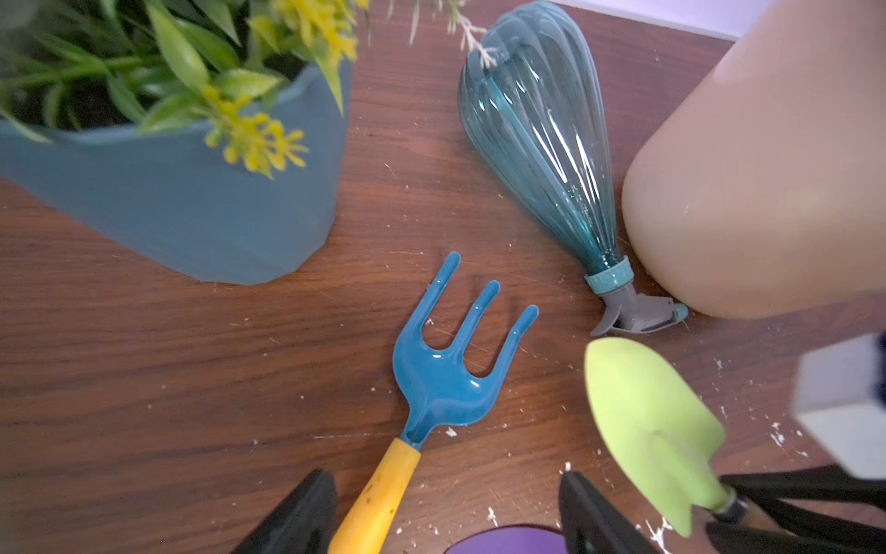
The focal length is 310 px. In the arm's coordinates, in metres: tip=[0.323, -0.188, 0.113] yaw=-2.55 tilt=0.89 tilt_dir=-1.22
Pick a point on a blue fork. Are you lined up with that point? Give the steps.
Blue fork: pixel (450, 397)
Going straight down, the gripper lands at: (403, 457)
Error right in the image ≈ 0.029 m
Error up in the image ≈ 0.030 m
Image right, in the arm's axes = (cos(yaw), sin(yaw)) = (cos(-2.55), sin(-2.55)) = (-0.830, -0.558)
Image up, in the arm's axes = (-sin(yaw), cos(yaw)) = (0.558, -0.830)
Move = error right * image right + error up * image up = 0.029 * (-0.830, -0.558) + 0.030 * (0.558, -0.830) = (-0.007, -0.041) m
Goal = tip + move = (0.323, -0.188) + (-0.007, -0.041) = (0.316, -0.229) m
Length of the move = sqrt((-0.007)^2 + (-0.041)^2) = 0.042 m
Lined up (within 0.02 m)? 0.042 >= 0.02, so no
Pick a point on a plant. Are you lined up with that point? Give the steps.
Plant: pixel (161, 64)
Going straight down, the gripper lands at: (403, 457)
Error right in the image ≈ -0.081 m
Error up in the image ≈ 0.088 m
Image right, in the arm's axes = (cos(yaw), sin(yaw)) = (cos(-2.55), sin(-2.55)) = (-0.830, -0.558)
Image up, in the arm's axes = (-sin(yaw), cos(yaw)) = (0.558, -0.830)
Move = error right * image right + error up * image up = -0.081 * (-0.830, -0.558) + 0.088 * (0.558, -0.830) = (0.116, -0.028) m
Goal = tip + move = (0.323, -0.188) + (0.116, -0.028) = (0.439, -0.216) m
Length of the move = sqrt(0.116^2 + (-0.028)^2) = 0.119 m
Lined up (within 0.02 m)? 0.119 >= 0.02, so no
